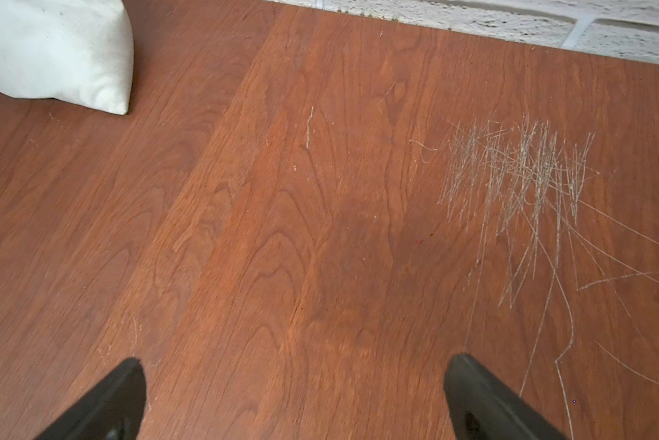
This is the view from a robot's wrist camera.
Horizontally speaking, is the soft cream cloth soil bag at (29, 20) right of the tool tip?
No
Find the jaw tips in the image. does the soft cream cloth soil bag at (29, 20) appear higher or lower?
Higher
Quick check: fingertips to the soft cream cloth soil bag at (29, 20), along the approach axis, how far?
Around 30.6 cm
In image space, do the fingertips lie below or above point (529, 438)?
Above
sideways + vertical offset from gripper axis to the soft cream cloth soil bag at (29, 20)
28.5 cm to the left, 9.4 cm up
